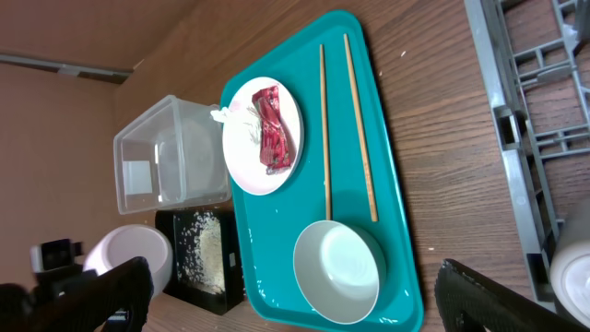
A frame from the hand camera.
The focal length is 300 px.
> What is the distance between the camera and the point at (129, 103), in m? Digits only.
0.91
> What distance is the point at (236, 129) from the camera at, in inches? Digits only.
21
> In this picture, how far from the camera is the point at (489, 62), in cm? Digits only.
20
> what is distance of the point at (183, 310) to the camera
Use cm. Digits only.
70
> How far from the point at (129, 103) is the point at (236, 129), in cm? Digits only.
57
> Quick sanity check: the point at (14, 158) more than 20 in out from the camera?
Yes.
